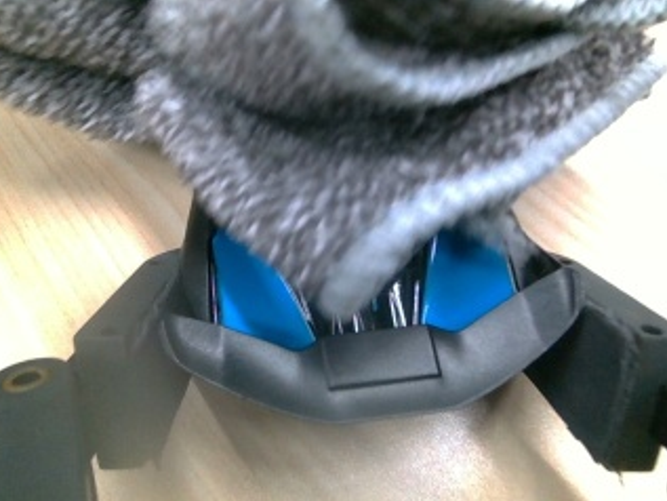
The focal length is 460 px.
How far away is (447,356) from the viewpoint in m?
0.06

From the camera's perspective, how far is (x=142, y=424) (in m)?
0.07

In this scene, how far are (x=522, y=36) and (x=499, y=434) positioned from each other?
7.5 cm

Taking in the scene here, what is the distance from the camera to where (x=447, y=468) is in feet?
0.30

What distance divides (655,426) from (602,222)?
0.07 meters

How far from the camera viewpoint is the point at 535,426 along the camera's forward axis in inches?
3.80

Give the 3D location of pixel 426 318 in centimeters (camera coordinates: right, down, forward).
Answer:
(1.3, 1.0, 6.6)

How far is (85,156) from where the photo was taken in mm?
130

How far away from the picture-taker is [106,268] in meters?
0.11

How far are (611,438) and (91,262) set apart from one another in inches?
4.50

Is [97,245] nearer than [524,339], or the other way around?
[524,339]

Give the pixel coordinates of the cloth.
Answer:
(341, 133)

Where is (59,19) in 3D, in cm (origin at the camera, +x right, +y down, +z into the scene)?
(-4.9, -4.2, 8.0)

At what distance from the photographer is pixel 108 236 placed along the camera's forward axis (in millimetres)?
117

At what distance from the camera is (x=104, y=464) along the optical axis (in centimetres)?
6.7

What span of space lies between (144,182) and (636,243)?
132 mm

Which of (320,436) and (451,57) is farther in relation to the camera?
(320,436)

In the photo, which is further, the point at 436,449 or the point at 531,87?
the point at 436,449
